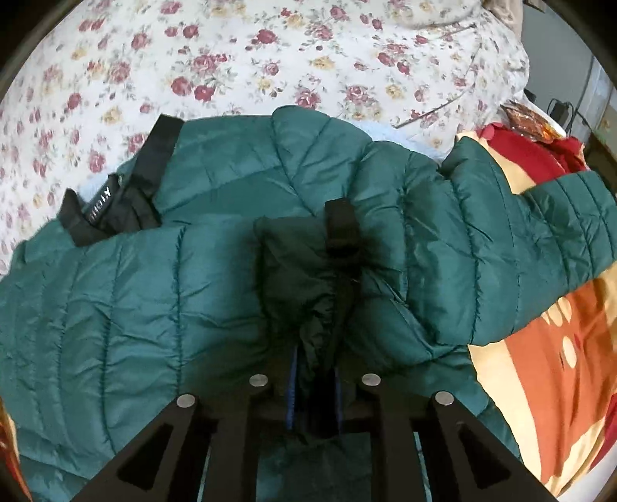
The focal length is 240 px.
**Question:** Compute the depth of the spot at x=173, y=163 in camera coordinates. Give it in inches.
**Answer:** 6.0 inches

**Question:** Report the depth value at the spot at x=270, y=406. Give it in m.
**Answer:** 0.068 metres

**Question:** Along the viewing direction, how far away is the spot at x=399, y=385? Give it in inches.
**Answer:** 4.3 inches

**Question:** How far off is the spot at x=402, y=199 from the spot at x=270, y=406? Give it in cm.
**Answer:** 13.5 centimetres

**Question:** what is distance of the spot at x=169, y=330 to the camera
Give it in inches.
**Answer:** 4.3 inches

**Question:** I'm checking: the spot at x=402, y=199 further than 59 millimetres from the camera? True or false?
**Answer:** true

